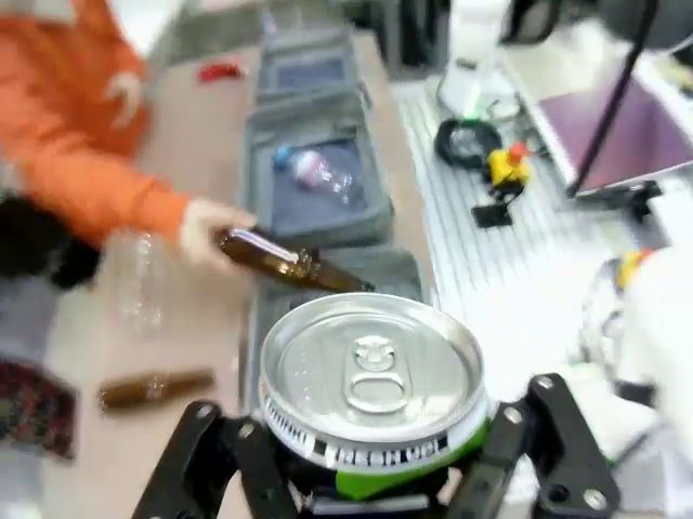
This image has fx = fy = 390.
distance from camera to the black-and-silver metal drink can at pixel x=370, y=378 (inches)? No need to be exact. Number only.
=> 4
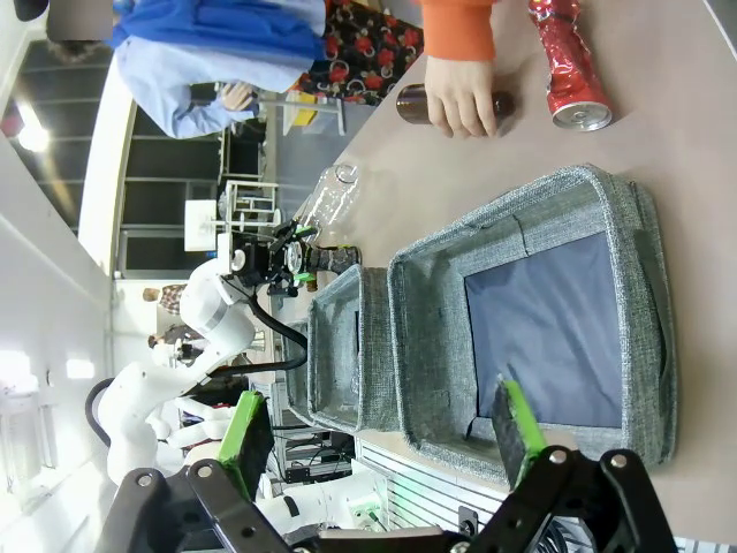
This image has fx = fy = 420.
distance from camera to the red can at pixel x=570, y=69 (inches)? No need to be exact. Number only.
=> 11
